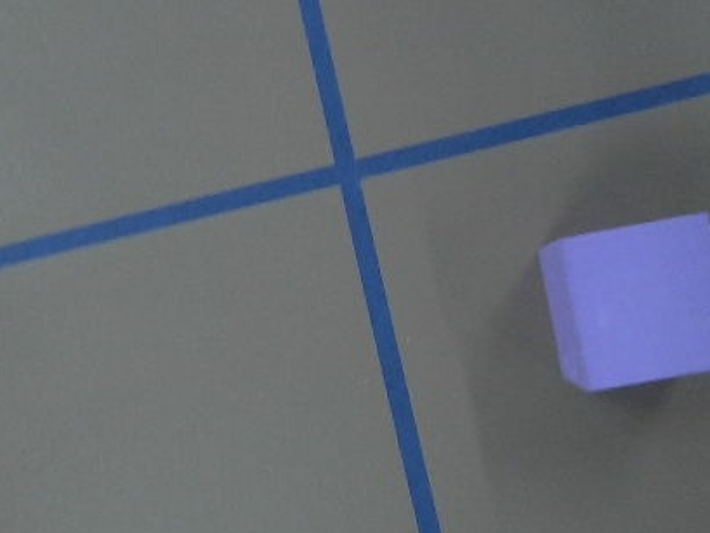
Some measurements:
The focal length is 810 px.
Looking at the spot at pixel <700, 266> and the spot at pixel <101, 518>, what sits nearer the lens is the spot at pixel <700, 266>.
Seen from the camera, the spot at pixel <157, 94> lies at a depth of 39.8 cm.
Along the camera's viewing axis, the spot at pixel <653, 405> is 37.7 cm out.
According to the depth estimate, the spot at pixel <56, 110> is 40.1 cm from the camera.
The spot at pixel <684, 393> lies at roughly 37.6 cm from the camera.
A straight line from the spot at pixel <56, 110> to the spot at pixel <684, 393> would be 33.3 cm long.
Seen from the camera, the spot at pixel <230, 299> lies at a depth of 39.3 cm.
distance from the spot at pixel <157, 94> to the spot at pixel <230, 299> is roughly 10.7 cm
